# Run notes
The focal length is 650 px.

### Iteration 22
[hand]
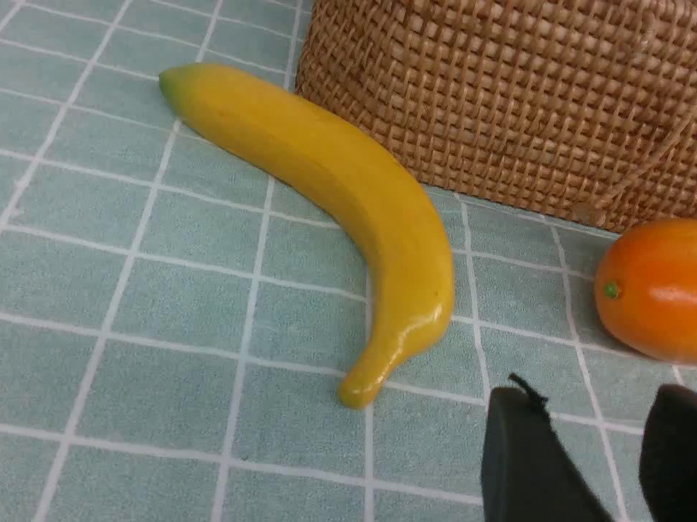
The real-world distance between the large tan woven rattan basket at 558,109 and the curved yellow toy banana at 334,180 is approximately 10.5cm.

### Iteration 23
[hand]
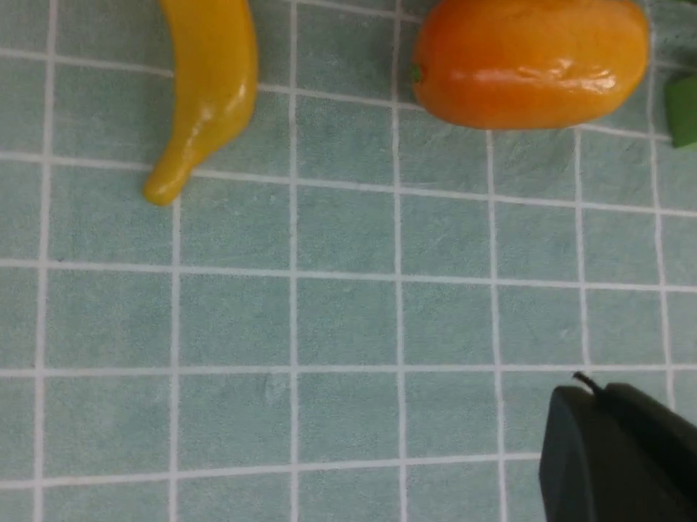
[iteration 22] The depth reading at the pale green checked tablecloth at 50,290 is 23.4cm.

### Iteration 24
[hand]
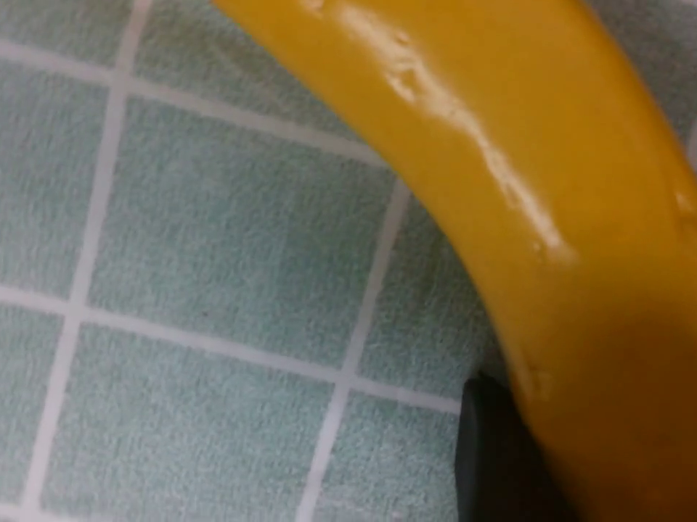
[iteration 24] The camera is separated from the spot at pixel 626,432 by 8.1cm.
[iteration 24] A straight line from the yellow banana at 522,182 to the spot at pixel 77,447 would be 8.4cm long.
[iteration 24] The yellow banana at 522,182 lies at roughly 7.6cm from the camera.
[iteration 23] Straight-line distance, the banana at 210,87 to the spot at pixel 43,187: 7.5cm.
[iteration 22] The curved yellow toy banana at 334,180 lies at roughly 28.8cm from the camera.
